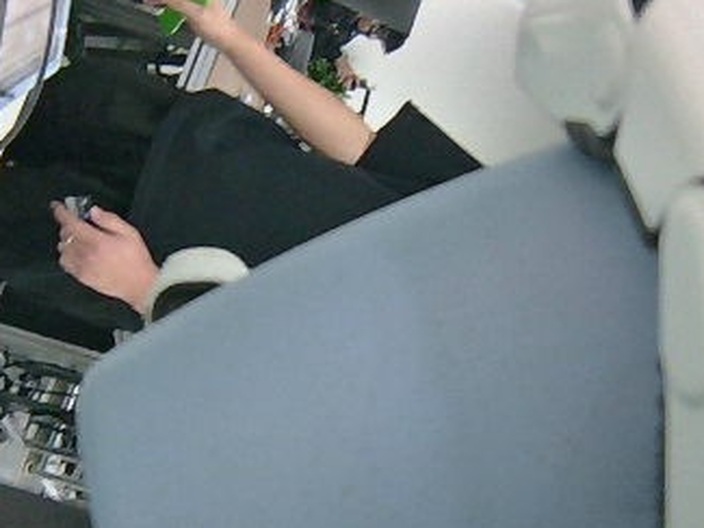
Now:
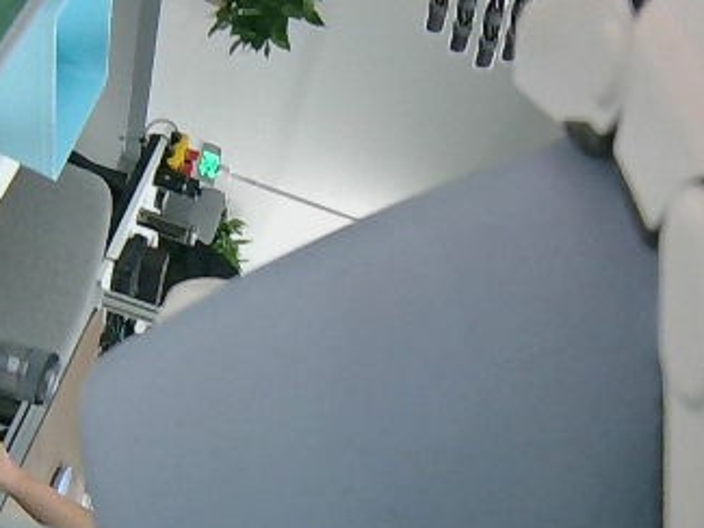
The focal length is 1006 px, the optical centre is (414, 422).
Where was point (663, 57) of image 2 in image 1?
moved
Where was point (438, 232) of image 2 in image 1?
moved
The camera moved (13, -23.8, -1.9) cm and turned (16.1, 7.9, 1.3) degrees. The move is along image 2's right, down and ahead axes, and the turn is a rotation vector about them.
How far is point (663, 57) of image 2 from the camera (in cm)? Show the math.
In image 1: it moved, so can't triangulate
Depth ≈ 9.4 cm
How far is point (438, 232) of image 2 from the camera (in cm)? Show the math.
In image 1: it moved, so can't triangulate
Depth ≈ 11.0 cm
